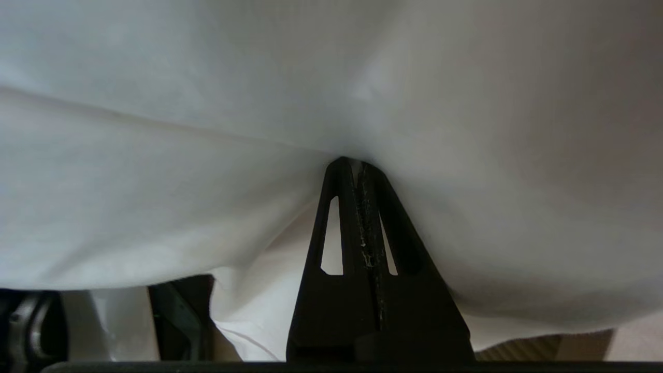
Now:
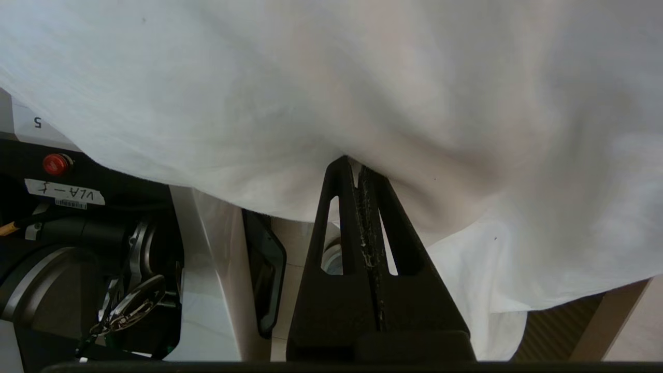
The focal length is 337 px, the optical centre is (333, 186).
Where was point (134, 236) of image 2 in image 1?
[18, 312]
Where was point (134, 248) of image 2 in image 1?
[18, 326]
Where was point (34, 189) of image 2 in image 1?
out of view
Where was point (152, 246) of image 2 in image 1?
[44, 323]
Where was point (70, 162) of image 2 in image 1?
out of view
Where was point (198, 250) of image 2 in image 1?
[86, 327]
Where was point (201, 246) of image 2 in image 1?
[90, 322]
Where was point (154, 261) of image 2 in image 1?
[44, 342]
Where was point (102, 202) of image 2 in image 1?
out of view
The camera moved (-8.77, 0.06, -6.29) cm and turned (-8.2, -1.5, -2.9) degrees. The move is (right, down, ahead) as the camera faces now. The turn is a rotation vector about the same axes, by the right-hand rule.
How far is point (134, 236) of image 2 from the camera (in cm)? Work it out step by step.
Same point in image 1: (18, 312)
Lens distortion: small
With the camera's turn undone = (18, 312) rotated by (8.2, 1.5, 2.9) degrees = (41, 243)
Disparity in x = 41 - 134 = -93 px
Pixels from centre = 41 - 333 = -292 px
Depth = (focal length * move right - pixels from centre * move ahead) / disparity = (337 * (-8.77) - (-292) * (-6.29)) / (-93) = (-2955.49 - 1836.68) / (-93) = -4792.17 / (-93) = 51.5 cm
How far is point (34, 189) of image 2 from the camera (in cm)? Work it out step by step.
Same point in image 1: out of view, so can't triangulate
Depth: about 43.0 cm
